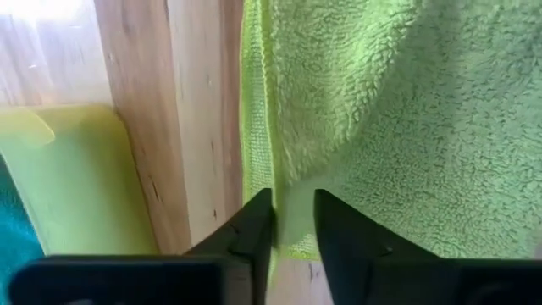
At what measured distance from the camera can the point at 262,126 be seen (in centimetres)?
14.1

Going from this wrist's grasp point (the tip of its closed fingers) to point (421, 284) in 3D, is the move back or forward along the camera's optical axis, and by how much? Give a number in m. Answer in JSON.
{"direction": "back", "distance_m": 0.065}

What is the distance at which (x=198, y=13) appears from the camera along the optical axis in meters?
0.130

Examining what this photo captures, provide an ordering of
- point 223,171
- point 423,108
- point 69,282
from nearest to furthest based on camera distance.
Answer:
point 69,282 < point 423,108 < point 223,171

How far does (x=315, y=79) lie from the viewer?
127mm

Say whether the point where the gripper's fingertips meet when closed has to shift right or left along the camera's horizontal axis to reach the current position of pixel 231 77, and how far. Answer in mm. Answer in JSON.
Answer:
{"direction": "left", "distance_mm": 31}

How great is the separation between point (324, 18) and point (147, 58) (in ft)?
0.305

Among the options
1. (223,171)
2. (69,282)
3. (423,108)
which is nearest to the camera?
(69,282)

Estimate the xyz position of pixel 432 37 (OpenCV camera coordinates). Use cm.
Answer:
(6.4, -4.7, 10.9)

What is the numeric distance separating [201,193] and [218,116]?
5.2cm

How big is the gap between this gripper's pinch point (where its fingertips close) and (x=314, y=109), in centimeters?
4.8

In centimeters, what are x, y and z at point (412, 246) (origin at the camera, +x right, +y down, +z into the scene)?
(3.2, 2.1, 6.3)

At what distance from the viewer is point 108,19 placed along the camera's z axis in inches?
5.55

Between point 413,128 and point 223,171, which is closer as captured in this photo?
point 413,128

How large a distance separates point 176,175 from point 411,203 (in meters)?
0.133

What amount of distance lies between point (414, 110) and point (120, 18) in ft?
0.496

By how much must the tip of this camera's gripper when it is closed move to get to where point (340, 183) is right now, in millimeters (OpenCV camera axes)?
(25, -4, 33)

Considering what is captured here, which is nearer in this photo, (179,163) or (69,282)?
(69,282)

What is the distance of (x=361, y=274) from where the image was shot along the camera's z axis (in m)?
0.066

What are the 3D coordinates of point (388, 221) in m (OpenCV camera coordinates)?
(0.060, 0.035, 0.143)

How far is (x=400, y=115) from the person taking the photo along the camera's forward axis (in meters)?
0.124

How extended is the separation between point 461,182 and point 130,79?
0.178 metres

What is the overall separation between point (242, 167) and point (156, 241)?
92 millimetres

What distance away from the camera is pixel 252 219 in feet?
0.252

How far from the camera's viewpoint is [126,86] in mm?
153

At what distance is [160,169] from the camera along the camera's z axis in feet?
0.555
